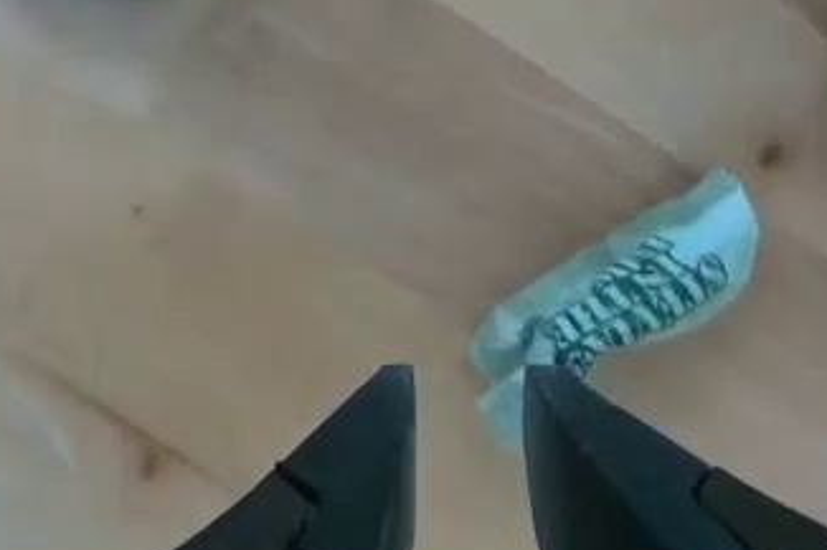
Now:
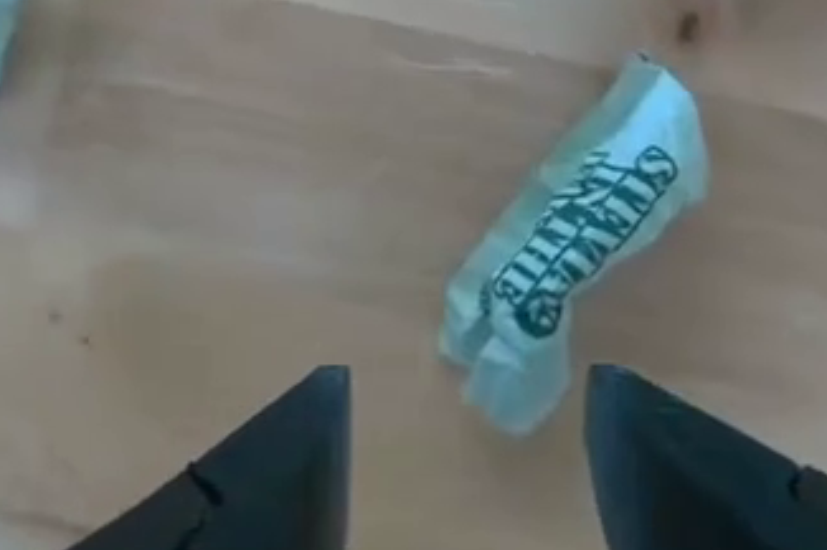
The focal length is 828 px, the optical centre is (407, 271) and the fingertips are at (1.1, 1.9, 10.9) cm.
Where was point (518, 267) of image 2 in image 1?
[570, 317]
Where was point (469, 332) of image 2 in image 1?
[502, 352]
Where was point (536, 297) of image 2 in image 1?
[578, 349]
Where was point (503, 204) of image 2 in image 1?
[567, 253]
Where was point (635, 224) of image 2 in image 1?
[678, 316]
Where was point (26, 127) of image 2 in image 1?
[167, 32]
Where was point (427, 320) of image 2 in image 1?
[462, 325]
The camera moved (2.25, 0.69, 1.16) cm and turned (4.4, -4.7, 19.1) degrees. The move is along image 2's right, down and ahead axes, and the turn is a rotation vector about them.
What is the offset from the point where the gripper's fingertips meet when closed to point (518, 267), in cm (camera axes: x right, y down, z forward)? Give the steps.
Match in image 1: (570, 317)
Lens distortion: small
Without the rotation = (570, 317) rotated by (-4.4, 4.7, -19.1) degrees = (659, 313)
Parallax in x = 659 - 518 = 141 px
Pixels from centre = 659 - 407 = 252 px
Depth = (focal length * move right - pixels from centre * move ahead) / parallax = (828 * 2.25 - 252 * 1.16) / 141 = (1863 - 292.32) / 141 = 1570.68 / 141 = 11.1 cm
Right of the camera = (x - centre x) * depth / focal length = (518 - 407) * 11.1 / 828 = 1.5 cm
Down from the camera = (y - centre y) * depth / focal length = (267 - 271) * 11.1 / 828 = -0.1 cm
From the fingertips = (right, down, depth) - fingertips = (1.5, -0.1, 11.1) - (1.1, 1.9, 10.9) = (0.4, -2.0, 0.2) cm
Would the fingertips close on that exact spot? maybe
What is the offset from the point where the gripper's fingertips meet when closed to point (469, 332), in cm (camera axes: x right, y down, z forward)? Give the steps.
Match in image 1: (502, 352)
Lens distortion: small
Without the rotation = (502, 352) rotated by (-4.4, 4.7, -19.1) degrees = (604, 369)
Parallax in x = 604 - 469 = 135 px
Pixels from centre = 604 - 407 = 197 px
Depth = (focal length * move right - pixels from centre * move ahead) / parallax = (828 * 2.25 - 197 * 1.16) / 135 = (1863 - 228.52) / 135 = 1634.48 / 135 = 12.1 cm
Right of the camera = (x - centre x) * depth / focal length = (469 - 407) * 12.1 / 828 = 0.9 cm
Down from the camera = (y - centre y) * depth / focal length = (332 - 271) * 12.1 / 828 = 0.9 cm
From the fingertips = (right, down, depth) - fingertips = (0.9, 0.9, 12.1) - (1.1, 1.9, 10.9) = (-0.2, -1.0, 1.2) cm
Would the fingertips close on that exact spot? maybe
